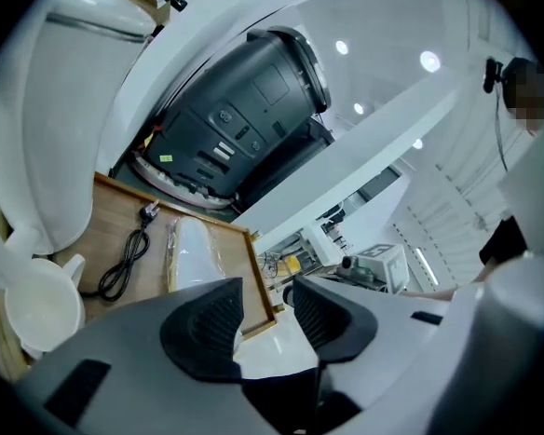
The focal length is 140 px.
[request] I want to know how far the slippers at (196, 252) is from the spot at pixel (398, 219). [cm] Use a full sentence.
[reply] The distance from the slippers at (196, 252) to the spot at pixel (398, 219) is 563.8 cm.
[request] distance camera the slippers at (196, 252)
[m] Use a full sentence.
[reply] The estimated depth of the slippers at (196, 252) from the camera is 0.248 m.
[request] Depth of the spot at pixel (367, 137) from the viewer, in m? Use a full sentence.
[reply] The distance from the camera to the spot at pixel (367, 137) is 0.622 m.
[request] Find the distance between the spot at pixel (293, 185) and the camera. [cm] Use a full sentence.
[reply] From the lens, the spot at pixel (293, 185) is about 79.8 cm away.
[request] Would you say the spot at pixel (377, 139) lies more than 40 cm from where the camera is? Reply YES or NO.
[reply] YES.
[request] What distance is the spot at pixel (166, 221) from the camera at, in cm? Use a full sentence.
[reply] The spot at pixel (166, 221) lies at roughly 25.2 cm from the camera.
